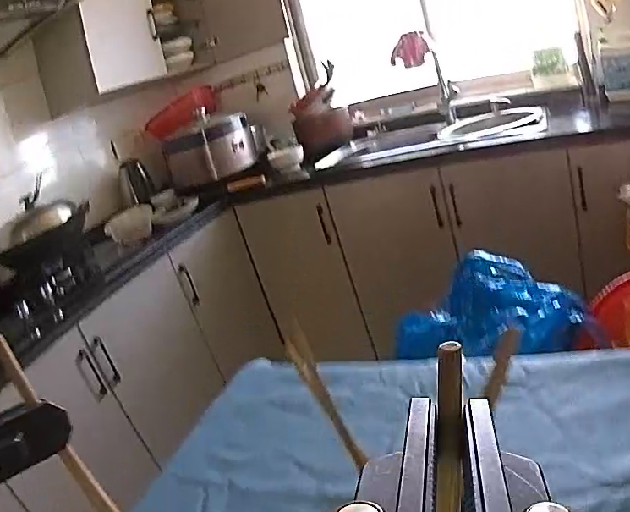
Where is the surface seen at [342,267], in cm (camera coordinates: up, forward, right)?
(-3.9, 170.6, 8.9)

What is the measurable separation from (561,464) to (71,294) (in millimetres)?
1240

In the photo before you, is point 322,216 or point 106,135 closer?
point 322,216

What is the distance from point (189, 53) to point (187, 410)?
1462mm

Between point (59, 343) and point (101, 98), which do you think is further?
point (101, 98)

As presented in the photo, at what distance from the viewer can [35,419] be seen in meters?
0.161

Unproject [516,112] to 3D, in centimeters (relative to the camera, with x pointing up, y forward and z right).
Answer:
(49.4, 161.7, 66.1)

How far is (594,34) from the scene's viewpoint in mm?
1451

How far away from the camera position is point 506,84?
1.802m

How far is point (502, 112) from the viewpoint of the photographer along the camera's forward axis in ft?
5.407

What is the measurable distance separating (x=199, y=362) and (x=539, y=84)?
4.968 ft

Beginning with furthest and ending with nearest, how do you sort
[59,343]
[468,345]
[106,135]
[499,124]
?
[106,135] > [499,124] > [59,343] > [468,345]

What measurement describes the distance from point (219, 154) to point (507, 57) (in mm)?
1115

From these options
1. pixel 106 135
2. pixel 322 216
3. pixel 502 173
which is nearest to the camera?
pixel 502 173

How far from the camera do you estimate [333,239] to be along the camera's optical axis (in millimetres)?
1669

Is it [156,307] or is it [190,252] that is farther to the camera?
[190,252]

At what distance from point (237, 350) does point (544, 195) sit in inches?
42.87

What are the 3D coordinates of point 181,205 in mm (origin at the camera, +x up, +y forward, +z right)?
(170, 1715, -456)

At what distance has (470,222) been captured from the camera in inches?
57.33

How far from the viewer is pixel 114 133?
1.986m

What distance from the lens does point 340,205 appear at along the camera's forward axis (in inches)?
63.38

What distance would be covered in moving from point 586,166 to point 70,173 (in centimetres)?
173.8

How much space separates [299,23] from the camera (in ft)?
6.727
